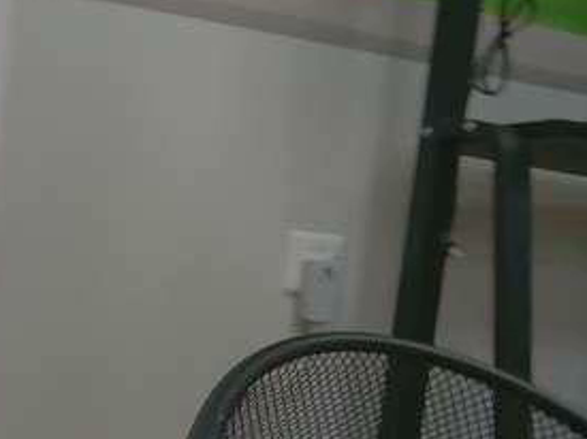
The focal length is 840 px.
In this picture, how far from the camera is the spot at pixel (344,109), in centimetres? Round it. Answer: 119 cm from the camera.
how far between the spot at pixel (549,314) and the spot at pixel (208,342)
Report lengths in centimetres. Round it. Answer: It comes to 58 cm.
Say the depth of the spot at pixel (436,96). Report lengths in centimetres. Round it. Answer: I'd estimate 111 cm.
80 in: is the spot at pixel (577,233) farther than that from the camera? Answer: No.
